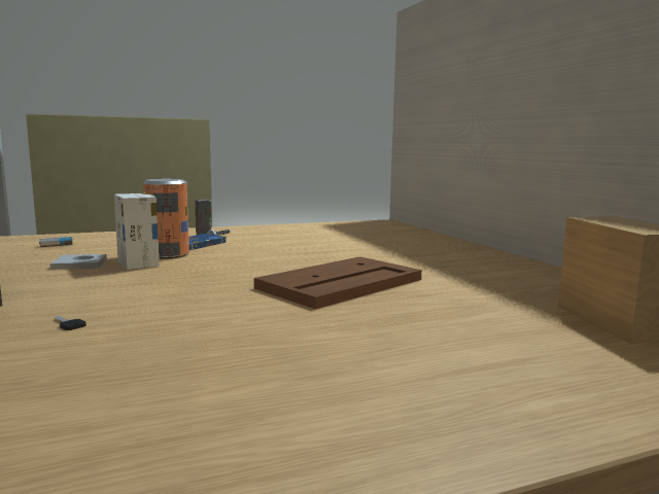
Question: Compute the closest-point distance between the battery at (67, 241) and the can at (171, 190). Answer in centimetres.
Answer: 16.8 cm

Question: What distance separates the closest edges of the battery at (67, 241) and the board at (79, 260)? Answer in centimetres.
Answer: 12.5 cm

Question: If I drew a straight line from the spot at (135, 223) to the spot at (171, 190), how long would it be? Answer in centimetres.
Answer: 8.8 cm

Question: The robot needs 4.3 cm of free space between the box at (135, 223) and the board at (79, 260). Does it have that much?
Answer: no

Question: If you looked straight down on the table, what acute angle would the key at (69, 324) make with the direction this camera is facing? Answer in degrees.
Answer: 52°

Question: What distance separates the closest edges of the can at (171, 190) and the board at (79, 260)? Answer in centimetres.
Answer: 5.9 cm

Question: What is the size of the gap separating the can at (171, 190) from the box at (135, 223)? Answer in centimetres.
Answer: 0.5 cm

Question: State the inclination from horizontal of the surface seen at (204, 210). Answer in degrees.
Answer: 90°

